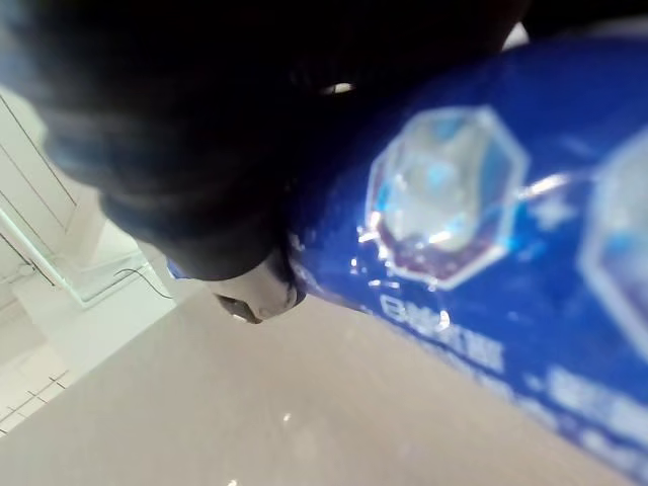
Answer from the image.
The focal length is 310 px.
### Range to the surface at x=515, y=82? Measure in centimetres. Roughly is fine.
5cm

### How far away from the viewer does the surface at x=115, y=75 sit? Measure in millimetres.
45mm

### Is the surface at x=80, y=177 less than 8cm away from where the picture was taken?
yes

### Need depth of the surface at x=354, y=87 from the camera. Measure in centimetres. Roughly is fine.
6cm

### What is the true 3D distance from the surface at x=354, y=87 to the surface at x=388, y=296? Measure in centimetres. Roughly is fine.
5cm

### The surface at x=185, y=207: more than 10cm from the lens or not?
no

